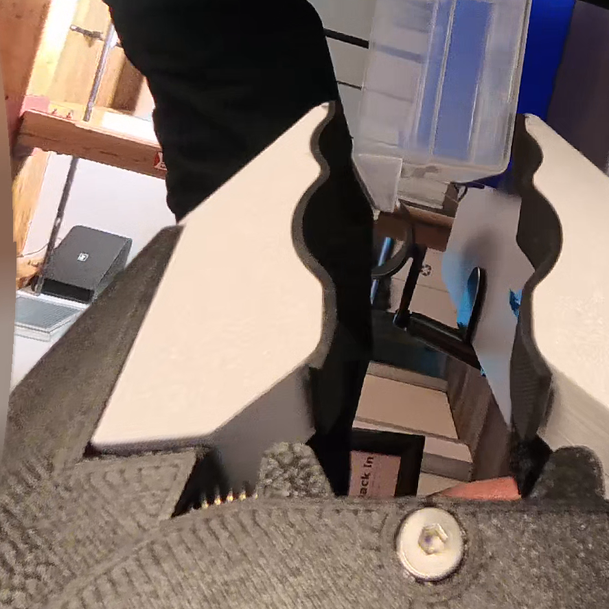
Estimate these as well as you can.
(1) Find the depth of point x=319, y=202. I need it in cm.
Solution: 10.5 centimeters.
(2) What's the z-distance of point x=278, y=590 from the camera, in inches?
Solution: 2.2 inches.
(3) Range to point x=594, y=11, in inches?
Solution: 13.8 inches.
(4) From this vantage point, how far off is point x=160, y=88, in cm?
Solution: 31.1 centimeters.
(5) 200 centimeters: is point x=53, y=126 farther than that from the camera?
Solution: Yes.
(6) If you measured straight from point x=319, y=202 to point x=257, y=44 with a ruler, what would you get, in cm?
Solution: 22.1 centimeters.
